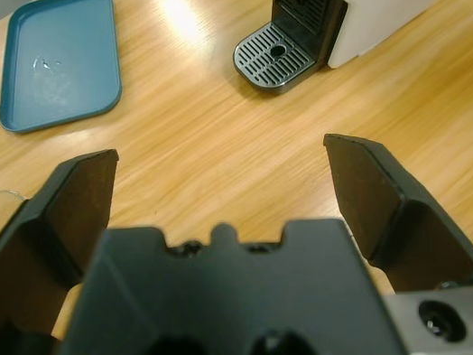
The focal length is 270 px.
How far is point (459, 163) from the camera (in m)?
0.283
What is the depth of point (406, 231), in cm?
7.6
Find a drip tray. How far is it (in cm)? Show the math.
Pixel: (269, 60)
Opposite edges: (250, 82), (290, 38)
Span in the image = √((290 − 250)² + (82 − 38)²) = 59 px
Physical span ≈ 7.6 cm
Distance from the camera = focal length × physical span / span in the image = 270 × 7.6 / 59 = 34.8 cm
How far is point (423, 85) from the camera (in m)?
0.317
